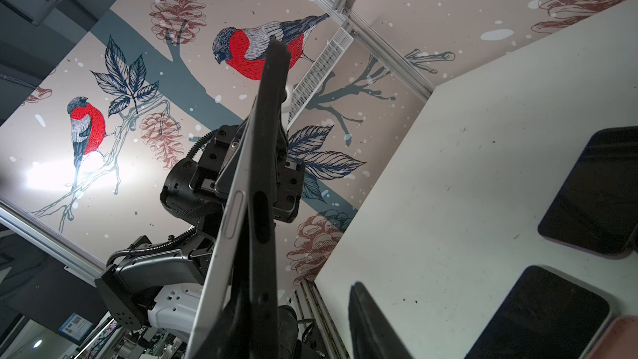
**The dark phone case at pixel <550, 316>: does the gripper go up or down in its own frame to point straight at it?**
Down

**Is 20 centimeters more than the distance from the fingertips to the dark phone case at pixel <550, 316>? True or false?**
False

